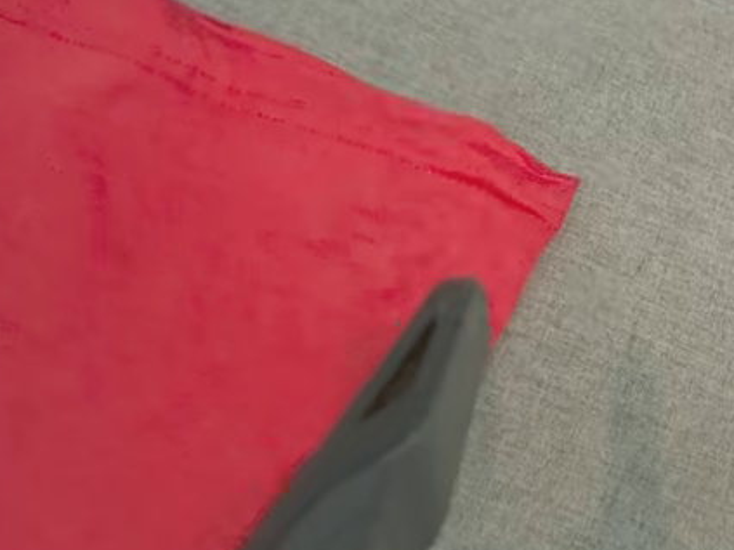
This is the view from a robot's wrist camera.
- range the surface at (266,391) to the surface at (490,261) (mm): 58
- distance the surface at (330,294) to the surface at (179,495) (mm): 53
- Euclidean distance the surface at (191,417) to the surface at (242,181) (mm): 56
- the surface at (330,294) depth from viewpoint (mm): 213
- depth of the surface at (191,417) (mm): 210
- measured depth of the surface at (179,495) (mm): 206
